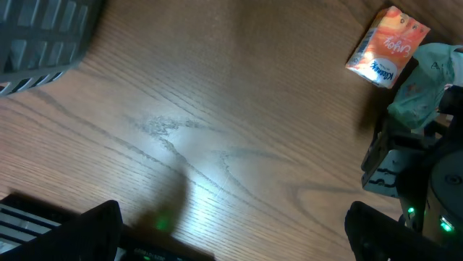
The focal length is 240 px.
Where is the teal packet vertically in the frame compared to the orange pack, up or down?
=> Down
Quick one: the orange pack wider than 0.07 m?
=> No
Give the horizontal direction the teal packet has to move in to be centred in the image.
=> Left
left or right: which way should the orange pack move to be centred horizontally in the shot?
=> Left
